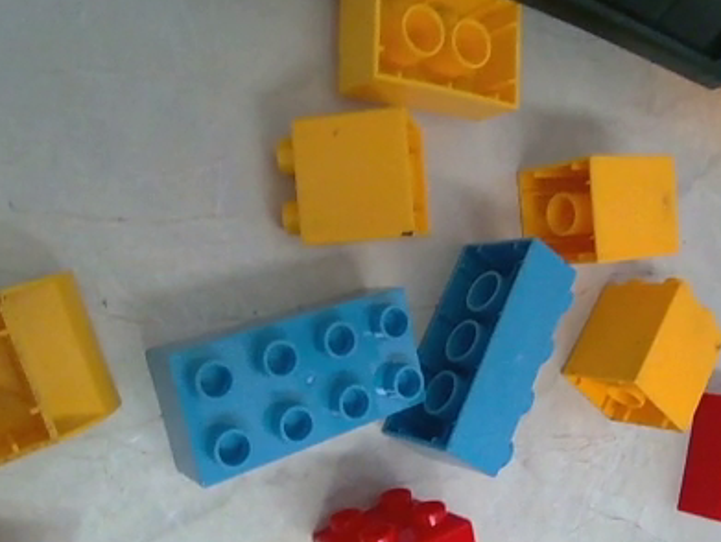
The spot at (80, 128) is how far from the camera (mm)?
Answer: 170 mm
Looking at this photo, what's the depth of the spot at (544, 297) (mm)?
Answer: 198 mm
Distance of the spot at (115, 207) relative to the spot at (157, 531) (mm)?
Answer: 78 mm
